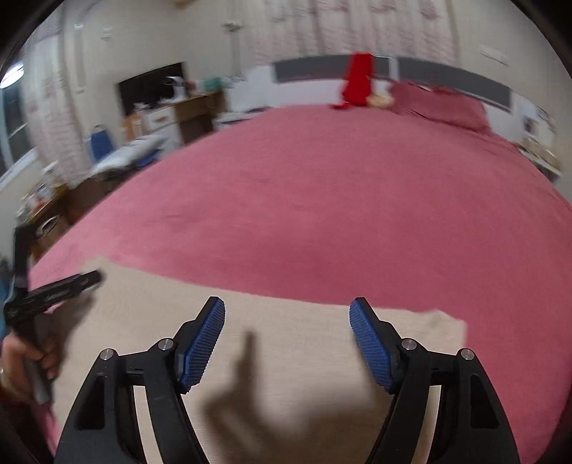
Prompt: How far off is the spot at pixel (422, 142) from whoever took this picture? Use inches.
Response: Close to 21.5 inches.

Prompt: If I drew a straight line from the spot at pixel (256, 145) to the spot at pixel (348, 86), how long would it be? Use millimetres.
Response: It comes to 1148 millimetres.

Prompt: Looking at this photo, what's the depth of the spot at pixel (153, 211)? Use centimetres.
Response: It's about 39.0 centimetres away.

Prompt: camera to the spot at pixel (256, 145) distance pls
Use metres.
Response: That's 0.630 metres.

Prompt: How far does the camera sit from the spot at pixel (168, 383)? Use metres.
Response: Depth: 0.051 metres.

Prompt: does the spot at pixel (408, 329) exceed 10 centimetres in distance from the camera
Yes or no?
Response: yes

